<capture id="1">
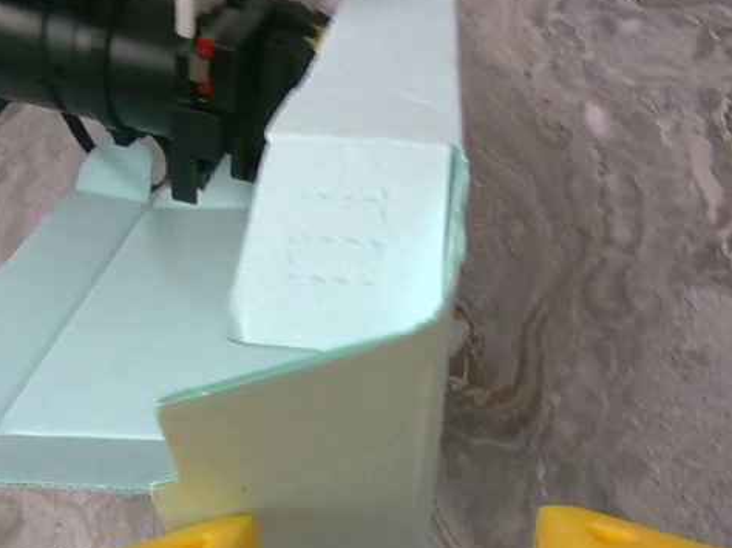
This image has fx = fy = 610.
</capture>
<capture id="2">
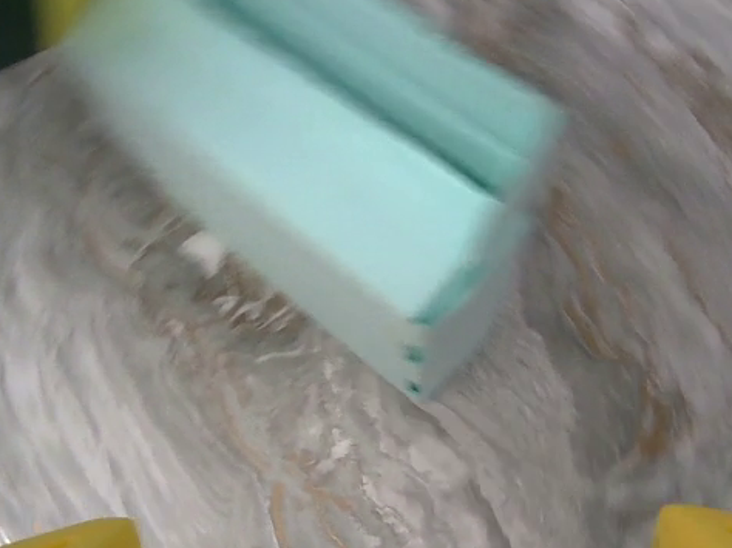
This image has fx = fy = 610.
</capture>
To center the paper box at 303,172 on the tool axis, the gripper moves 2 centimeters left and 4 centimeters up.
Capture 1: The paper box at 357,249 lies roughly 5 centimeters from the fingertips.
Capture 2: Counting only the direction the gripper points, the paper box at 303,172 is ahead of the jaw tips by 9 centimeters.
